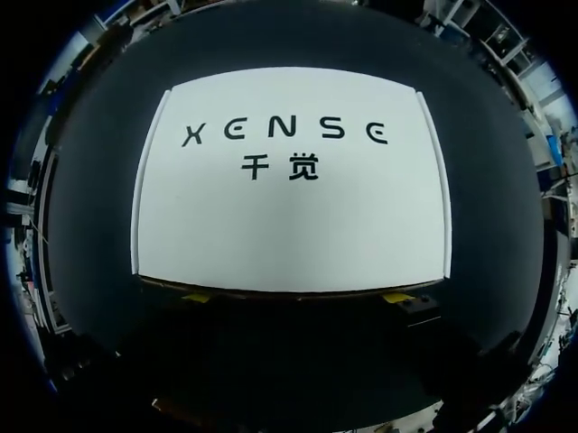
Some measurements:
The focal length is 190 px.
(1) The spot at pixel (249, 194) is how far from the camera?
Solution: 9.3cm.
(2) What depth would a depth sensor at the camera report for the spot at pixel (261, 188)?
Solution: 9.3cm.
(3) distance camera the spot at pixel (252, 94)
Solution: 9.8cm.
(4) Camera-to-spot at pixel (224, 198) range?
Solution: 9.3cm.
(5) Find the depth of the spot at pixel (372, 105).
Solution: 9.9cm.
